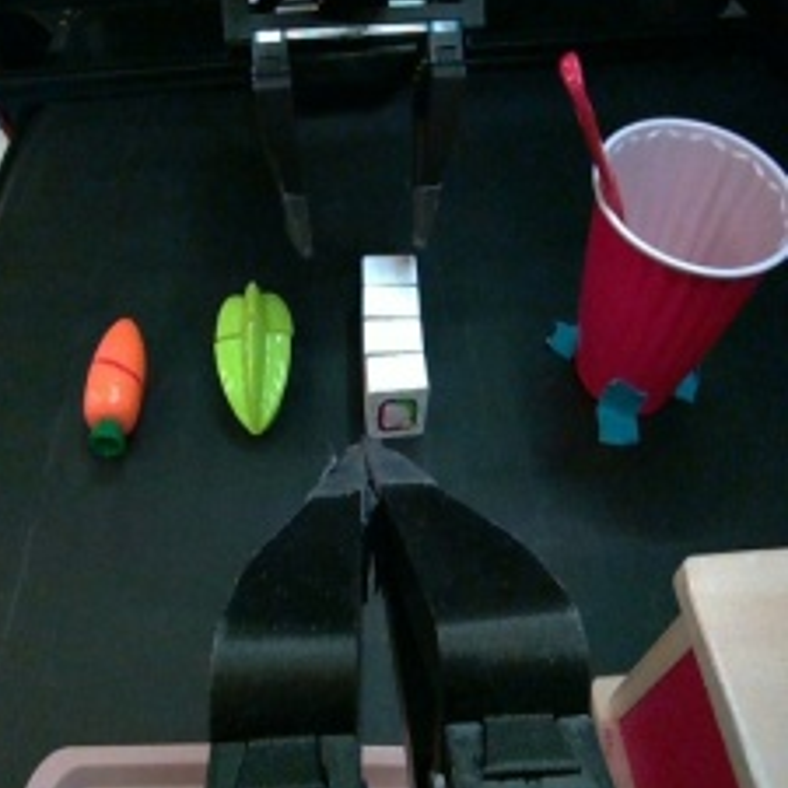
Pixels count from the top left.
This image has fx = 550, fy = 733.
If the orange carrot started tipping sideways toward the red cup, which side of the orange carrot, right or left as the camera sees it, would need a brace?
[A] left
[B] right

B

Once the photo is flipped left to right, which side of the frame holds the red cup, left or right?
[A] right
[B] left

B

Would the orange carrot have a smaller row number than the red cup in an image array where row 0 is the top?
[A] no
[B] yes

A

